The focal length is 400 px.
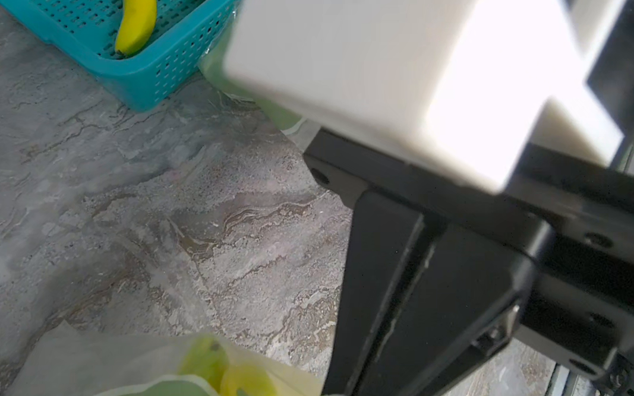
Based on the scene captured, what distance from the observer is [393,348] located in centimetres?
10.7

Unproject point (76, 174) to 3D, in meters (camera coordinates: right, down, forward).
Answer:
(-0.213, -0.019, 0.345)

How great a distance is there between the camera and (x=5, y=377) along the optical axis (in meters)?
0.273

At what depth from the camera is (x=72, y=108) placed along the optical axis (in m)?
0.367

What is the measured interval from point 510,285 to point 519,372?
0.330 m

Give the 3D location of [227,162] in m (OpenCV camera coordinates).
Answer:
(-0.087, -0.031, 0.384)

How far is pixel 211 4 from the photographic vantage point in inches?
12.65

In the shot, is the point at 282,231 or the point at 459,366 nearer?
the point at 459,366

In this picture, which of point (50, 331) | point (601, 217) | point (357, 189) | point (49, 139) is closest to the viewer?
point (601, 217)

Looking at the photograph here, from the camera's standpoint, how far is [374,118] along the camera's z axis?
0.161 feet

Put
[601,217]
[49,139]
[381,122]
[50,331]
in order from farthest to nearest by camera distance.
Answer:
[49,139], [50,331], [601,217], [381,122]

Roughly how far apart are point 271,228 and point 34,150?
0.718 feet

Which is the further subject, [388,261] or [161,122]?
[161,122]

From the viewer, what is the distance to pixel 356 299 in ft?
0.375

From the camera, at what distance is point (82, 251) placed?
32.1 centimetres

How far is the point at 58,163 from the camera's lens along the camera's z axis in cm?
34.5

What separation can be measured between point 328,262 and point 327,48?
12.78 inches

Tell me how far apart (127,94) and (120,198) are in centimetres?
8.3

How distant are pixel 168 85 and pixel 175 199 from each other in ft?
0.330

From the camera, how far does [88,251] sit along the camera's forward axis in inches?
12.67

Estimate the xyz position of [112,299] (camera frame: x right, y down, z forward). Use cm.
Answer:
(-16.7, 7.8, 31.2)

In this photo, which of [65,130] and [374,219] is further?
[65,130]

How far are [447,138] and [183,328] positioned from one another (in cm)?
31.3
